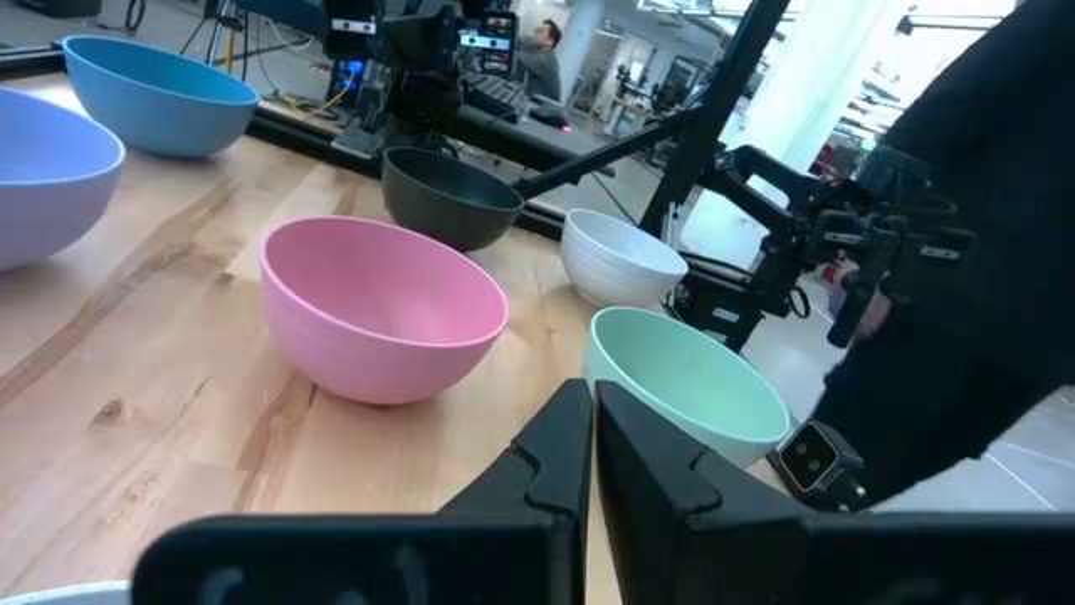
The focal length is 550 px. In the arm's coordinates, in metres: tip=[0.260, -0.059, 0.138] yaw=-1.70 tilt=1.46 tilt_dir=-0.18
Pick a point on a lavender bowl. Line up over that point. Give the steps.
Lavender bowl: at (61, 152)
Where the gripper would land: below the picture
Gap right in the picture: about -0.265 m
Gap up in the picture: about 0.225 m
Picture right, in the arm's axes = (cos(yaw), sin(yaw)) = (cos(-1.70), sin(-1.70)) = (-0.129, -0.992)
Picture up, in the arm's axes = (-sin(yaw), cos(yaw)) = (0.992, -0.129)
Move = gap right * picture right + gap up * picture up = -0.265 * (-0.129, -0.992) + 0.225 * (0.992, -0.129) = (0.257, 0.234) m
Target = tip + move = (0.260, -0.059) + (0.257, 0.234) = (0.517, 0.175) m
Distance to move = sqrt(0.257^2 + 0.234^2) = 0.348 m
Lined up to begin with (within 0.02 m)? 0.348 >= 0.02, so no
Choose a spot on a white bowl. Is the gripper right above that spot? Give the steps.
White bowl: at (625, 269)
Where the gripper would land: below the picture
Gap right in the picture: about 0.099 m
Gap up in the picture: about 0.338 m
Picture right, in the arm's axes = (cos(yaw), sin(yaw)) = (cos(-1.70), sin(-1.70)) = (-0.129, -0.992)
Picture up, in the arm's axes = (-sin(yaw), cos(yaw)) = (0.992, -0.129)
Move = gap right * picture right + gap up * picture up = 0.099 * (-0.129, -0.992) + 0.338 * (0.992, -0.129) = (0.323, -0.142) m
Target = tip + move = (0.260, -0.059) + (0.323, -0.142) = (0.583, -0.201) m
Distance to move = sqrt(0.323^2 + (-0.142)^2) = 0.353 m
Lined up (within 0.02 m)? 0.353 >= 0.02, so no
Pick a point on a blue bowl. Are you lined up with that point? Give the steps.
Blue bowl: at (162, 99)
Where the gripper would land: below the picture
Gap right in the picture: about -0.275 m
Gap up in the picture: about 0.329 m
Picture right, in the arm's axes = (cos(yaw), sin(yaw)) = (cos(-1.70), sin(-1.70)) = (-0.129, -0.992)
Picture up, in the arm's axes = (-sin(yaw), cos(yaw)) = (0.992, -0.129)
Move = gap right * picture right + gap up * picture up = -0.275 * (-0.129, -0.992) + 0.329 * (0.992, -0.129) = (0.362, 0.230) m
Target = tip + move = (0.260, -0.059) + (0.362, 0.230) = (0.622, 0.171) m
Distance to move = sqrt(0.362^2 + 0.230^2) = 0.429 m
Lined up (within 0.02 m)? 0.429 >= 0.02, so no
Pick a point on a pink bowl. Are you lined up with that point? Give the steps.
Pink bowl: at (420, 293)
Where the gripper would land: below the picture
Gap right in the picture: about -0.048 m
Gap up in the picture: about 0.218 m
Picture right, in the arm's axes = (cos(yaw), sin(yaw)) = (cos(-1.70), sin(-1.70)) = (-0.129, -0.992)
Picture up, in the arm's axes = (-sin(yaw), cos(yaw)) = (0.992, -0.129)
Move = gap right * picture right + gap up * picture up = -0.048 * (-0.129, -0.992) + 0.218 * (0.992, -0.129) = (0.222, 0.019) m
Target = tip + move = (0.260, -0.059) + (0.222, 0.019) = (0.482, -0.040) m
Distance to move = sqrt(0.222^2 + 0.019^2) = 0.223 m
Lined up (within 0.02 m)? 0.223 >= 0.02, so no
